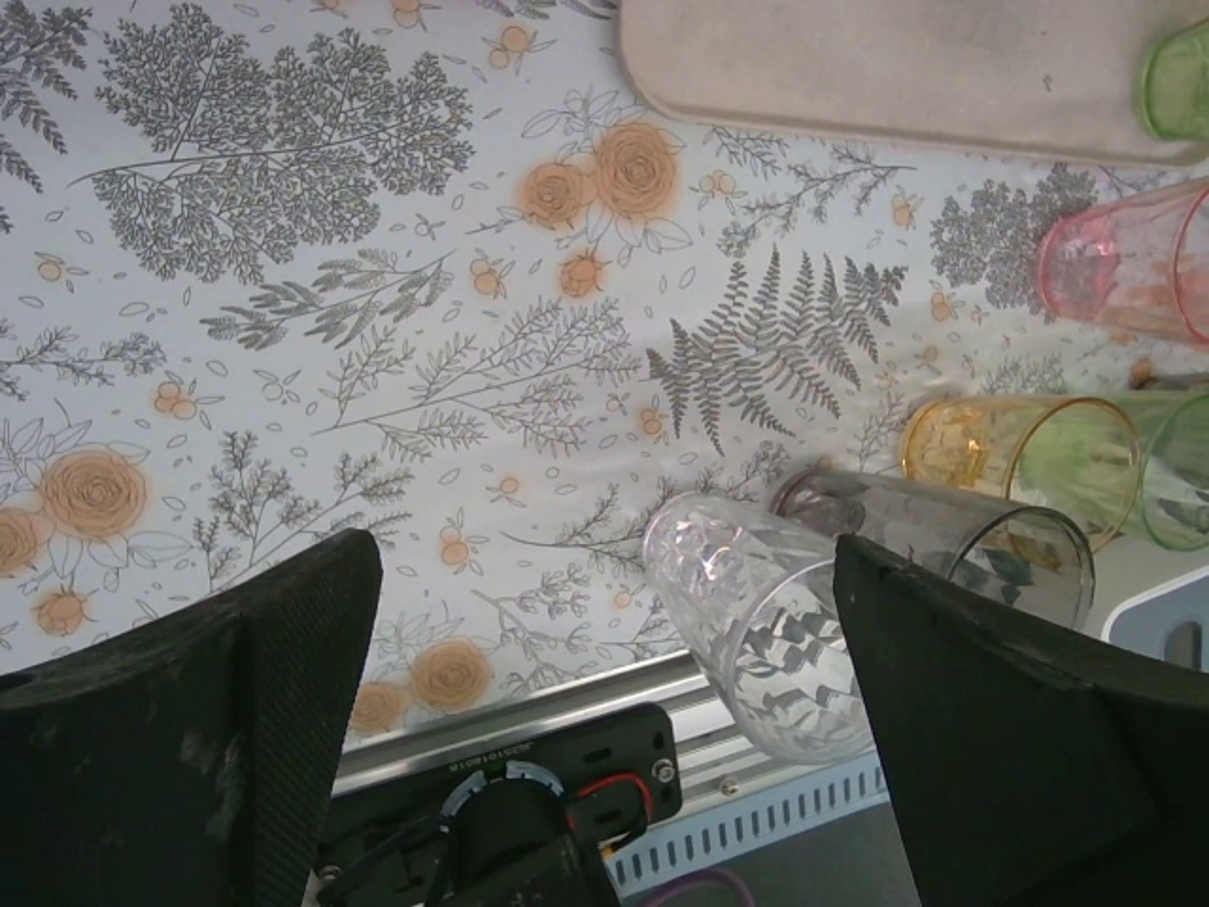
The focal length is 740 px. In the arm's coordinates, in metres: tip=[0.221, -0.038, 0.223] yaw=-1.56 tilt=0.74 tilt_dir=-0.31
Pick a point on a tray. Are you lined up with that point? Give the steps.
Tray: pixel (1022, 76)
Where the gripper would land if lowered vertically: (480, 419)
Offset right in the image ≈ 0.297 m
Offset up in the image ≈ 0.179 m
Image right, in the arm's axes = (cos(yaw), sin(yaw)) = (cos(-1.56), sin(-1.56)) = (0.011, -1.000)
Image up, in the arm's axes = (-sin(yaw), cos(yaw)) = (1.000, 0.011)
Move = offset right × image right + offset up × image up = 0.297 × (0.011, -1.000) + 0.179 × (1.000, 0.011) = (0.182, -0.295) m
Goal = tip + move = (0.221, -0.038) + (0.182, -0.295) = (0.403, -0.333) m
Length of the move = √(0.182² + (-0.295)²) = 0.347 m
Lined up (within 0.02 m)? 0.347 ≥ 0.02, so no
